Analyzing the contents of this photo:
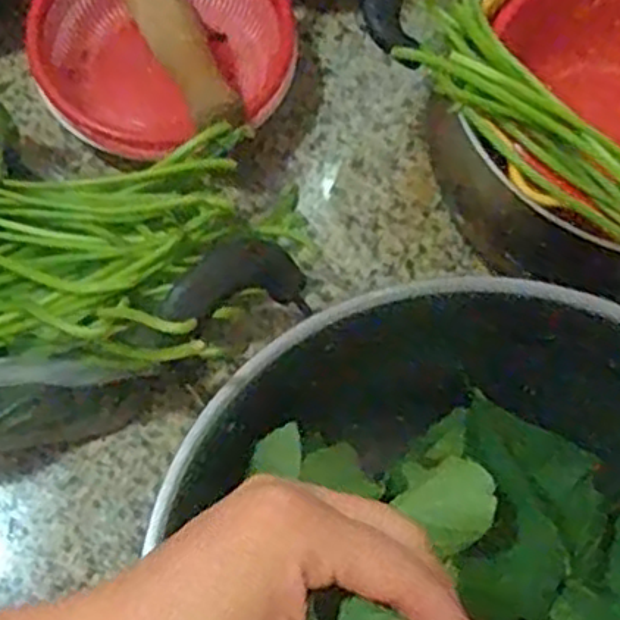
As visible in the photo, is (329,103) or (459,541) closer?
(459,541)

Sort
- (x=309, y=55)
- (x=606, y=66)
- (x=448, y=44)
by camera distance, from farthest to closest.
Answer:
1. (x=309, y=55)
2. (x=606, y=66)
3. (x=448, y=44)

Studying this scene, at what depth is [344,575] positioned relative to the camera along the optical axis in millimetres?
242

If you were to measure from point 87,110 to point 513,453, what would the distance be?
0.372m

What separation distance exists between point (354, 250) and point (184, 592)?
0.386 m

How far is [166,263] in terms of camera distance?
1.521ft

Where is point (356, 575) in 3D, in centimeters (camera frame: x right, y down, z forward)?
(1.3, 7.5, 24.4)

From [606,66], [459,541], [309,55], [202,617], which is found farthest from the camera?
[309,55]

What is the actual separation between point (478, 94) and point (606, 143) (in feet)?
0.242

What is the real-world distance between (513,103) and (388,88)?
17.0 cm

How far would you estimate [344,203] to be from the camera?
0.610 m

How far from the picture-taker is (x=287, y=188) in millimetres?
609

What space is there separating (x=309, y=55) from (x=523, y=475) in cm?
34.4

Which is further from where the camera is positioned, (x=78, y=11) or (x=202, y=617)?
(x=78, y=11)

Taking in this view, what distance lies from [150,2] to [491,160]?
10.61 inches

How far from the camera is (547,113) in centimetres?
49.2

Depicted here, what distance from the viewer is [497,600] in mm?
486

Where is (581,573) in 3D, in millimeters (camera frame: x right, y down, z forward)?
(149, 146, 481)

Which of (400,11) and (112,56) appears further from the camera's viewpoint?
(112,56)

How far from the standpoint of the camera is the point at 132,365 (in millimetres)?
486

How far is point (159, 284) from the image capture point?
0.466 m

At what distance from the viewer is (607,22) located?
57.3 centimetres

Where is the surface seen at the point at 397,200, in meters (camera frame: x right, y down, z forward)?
(0.060, -0.075, 0.613)
